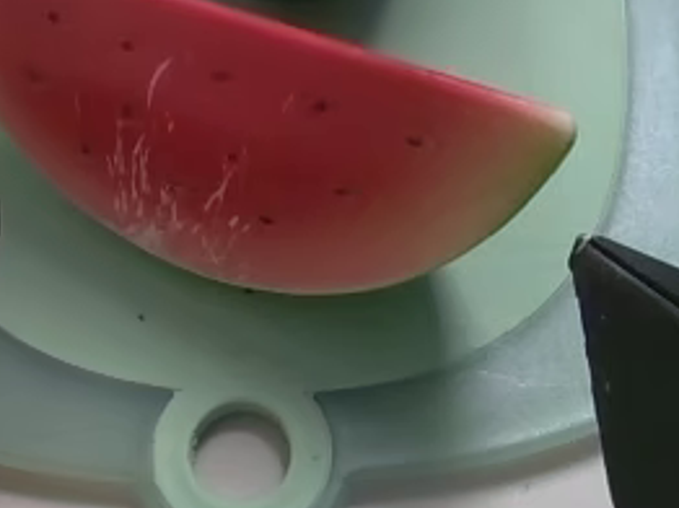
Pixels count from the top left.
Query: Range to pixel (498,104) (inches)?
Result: 5.3 inches
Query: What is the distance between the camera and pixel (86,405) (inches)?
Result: 7.1 inches
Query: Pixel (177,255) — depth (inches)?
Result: 7.0 inches
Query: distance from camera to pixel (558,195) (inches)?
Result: 8.0 inches
